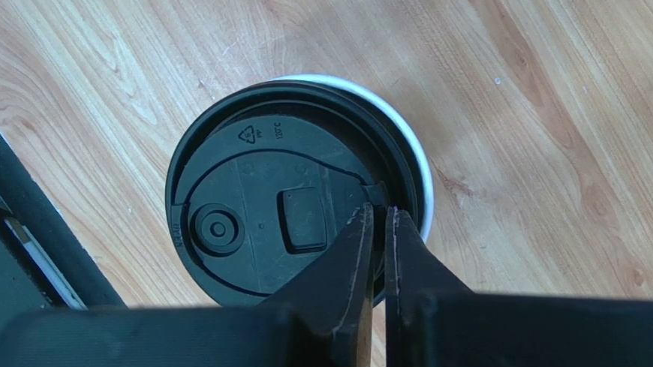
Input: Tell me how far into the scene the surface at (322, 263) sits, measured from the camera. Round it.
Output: approximately 10 cm
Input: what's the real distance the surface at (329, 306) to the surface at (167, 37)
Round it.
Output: approximately 23 cm
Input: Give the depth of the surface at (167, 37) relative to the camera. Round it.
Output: approximately 27 cm
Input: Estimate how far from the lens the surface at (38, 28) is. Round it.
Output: approximately 28 cm
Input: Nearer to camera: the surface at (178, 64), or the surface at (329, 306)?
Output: the surface at (329, 306)
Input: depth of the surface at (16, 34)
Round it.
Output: approximately 28 cm
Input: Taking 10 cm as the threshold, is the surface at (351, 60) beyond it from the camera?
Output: yes
